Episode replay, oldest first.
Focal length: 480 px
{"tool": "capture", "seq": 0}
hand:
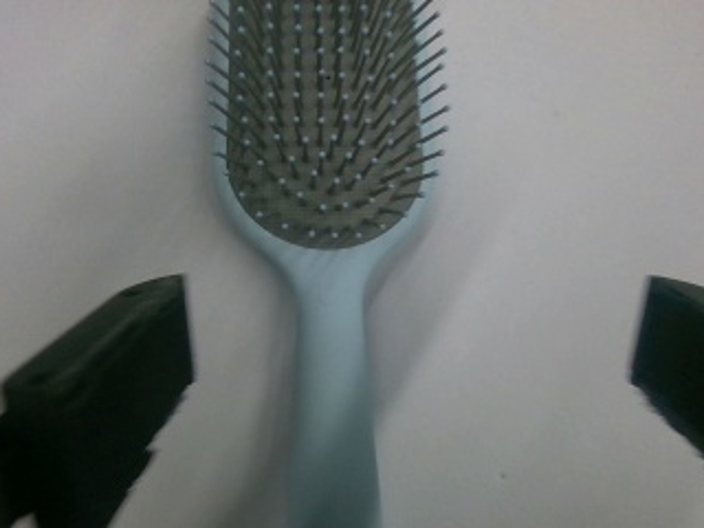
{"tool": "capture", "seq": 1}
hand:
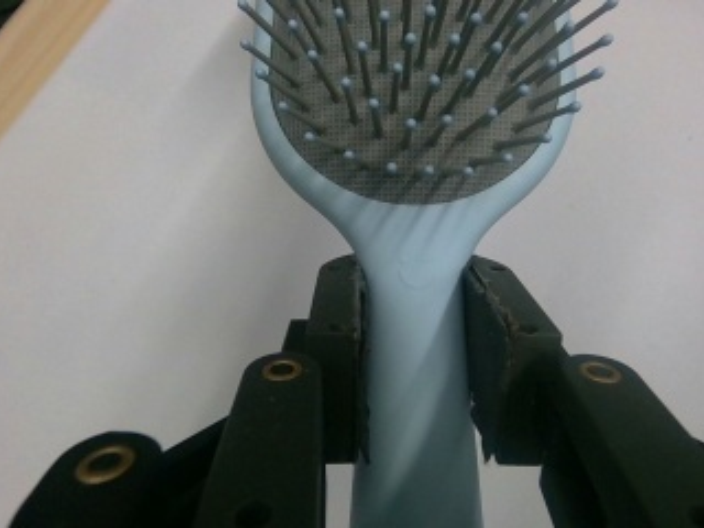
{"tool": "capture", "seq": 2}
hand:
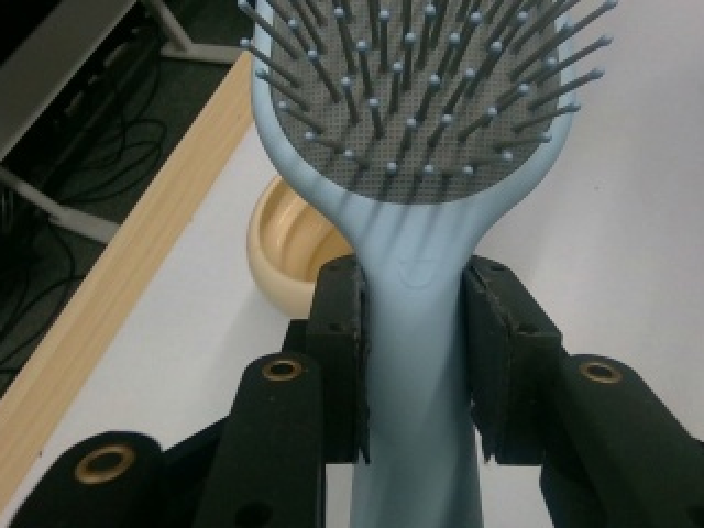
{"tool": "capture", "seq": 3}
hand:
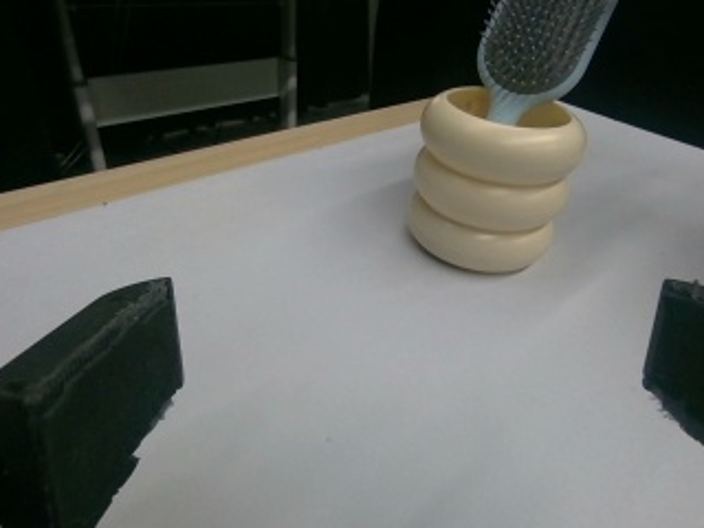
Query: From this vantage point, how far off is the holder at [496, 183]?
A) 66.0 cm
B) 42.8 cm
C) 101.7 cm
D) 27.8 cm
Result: D) 27.8 cm
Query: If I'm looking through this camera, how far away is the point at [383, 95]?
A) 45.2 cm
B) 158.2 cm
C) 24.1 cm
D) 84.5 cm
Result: B) 158.2 cm
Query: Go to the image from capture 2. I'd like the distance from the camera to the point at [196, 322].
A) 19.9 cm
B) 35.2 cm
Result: B) 35.2 cm
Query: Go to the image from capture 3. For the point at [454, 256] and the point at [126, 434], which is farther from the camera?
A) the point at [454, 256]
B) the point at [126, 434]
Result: A) the point at [454, 256]
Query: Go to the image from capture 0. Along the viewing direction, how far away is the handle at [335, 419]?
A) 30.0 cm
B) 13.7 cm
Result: B) 13.7 cm
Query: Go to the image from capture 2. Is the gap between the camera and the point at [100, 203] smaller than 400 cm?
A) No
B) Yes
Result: B) Yes
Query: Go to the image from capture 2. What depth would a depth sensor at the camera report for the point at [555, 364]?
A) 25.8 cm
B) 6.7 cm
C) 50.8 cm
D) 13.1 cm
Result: B) 6.7 cm
